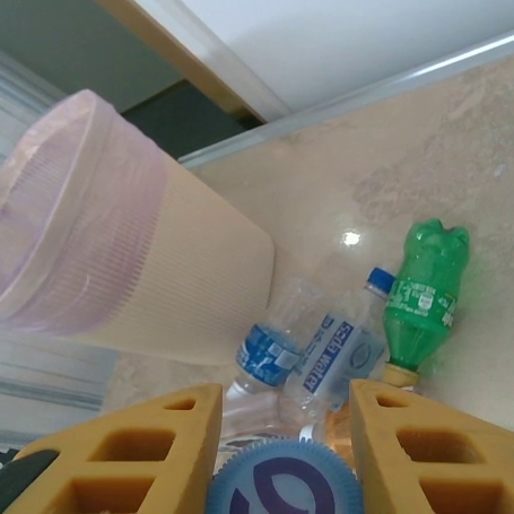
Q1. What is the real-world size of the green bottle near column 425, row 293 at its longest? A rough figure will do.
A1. Approximately 14 cm

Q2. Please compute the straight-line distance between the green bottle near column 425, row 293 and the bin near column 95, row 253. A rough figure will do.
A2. Approximately 30 cm

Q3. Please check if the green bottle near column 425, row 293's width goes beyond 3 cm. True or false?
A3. True

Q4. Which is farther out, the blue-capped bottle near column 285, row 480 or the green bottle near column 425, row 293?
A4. The green bottle

